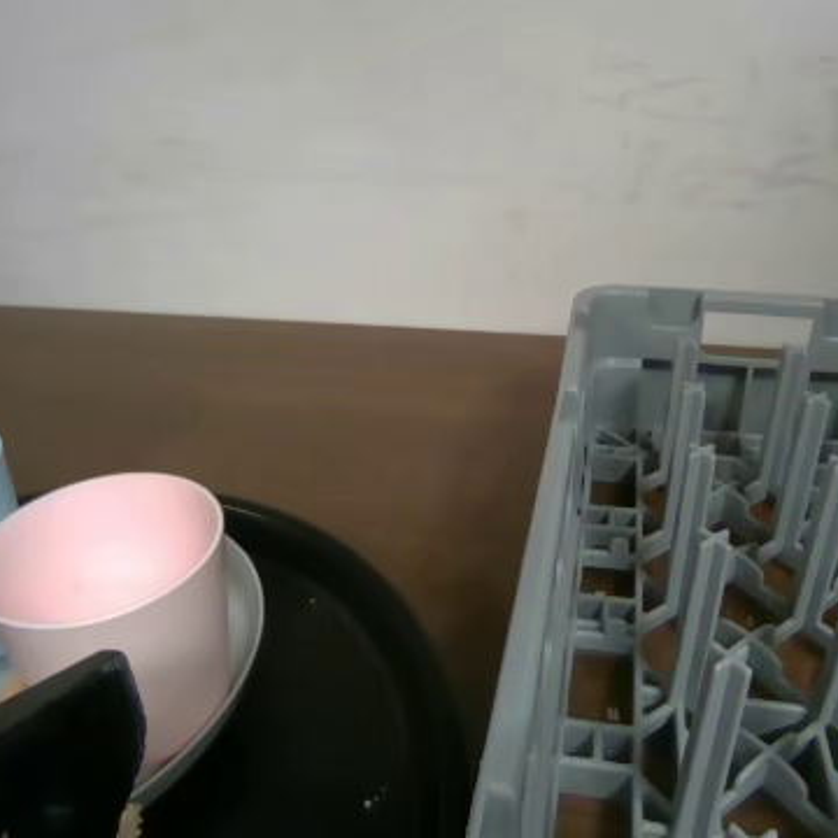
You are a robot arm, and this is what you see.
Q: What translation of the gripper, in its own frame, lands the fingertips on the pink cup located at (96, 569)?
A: 14.8 centimetres to the left, 9.4 centimetres down and 15.5 centimetres forward
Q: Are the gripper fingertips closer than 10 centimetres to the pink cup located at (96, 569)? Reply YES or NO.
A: NO
